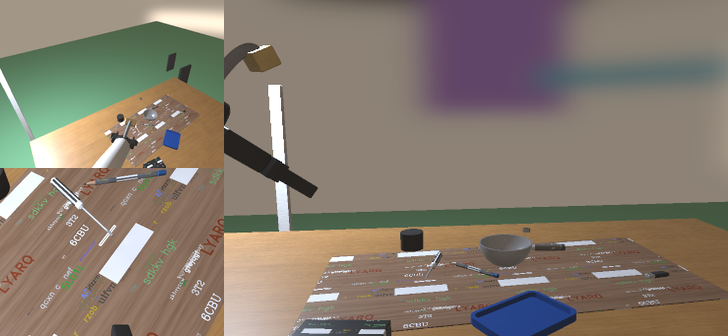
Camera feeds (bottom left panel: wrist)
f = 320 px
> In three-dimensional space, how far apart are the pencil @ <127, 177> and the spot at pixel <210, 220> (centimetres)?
It comes to 11.8 centimetres.
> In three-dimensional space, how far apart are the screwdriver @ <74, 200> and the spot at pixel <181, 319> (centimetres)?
It comes to 19.4 centimetres.
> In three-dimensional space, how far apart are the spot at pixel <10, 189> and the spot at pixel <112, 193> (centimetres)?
It comes to 14.2 centimetres.
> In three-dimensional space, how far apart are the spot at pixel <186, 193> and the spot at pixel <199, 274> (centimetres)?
It comes to 11.6 centimetres.
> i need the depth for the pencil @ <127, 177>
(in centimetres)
The depth is 43.7 centimetres.
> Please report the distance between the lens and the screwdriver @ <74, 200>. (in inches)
Roughly 16.2 inches from the viewpoint.
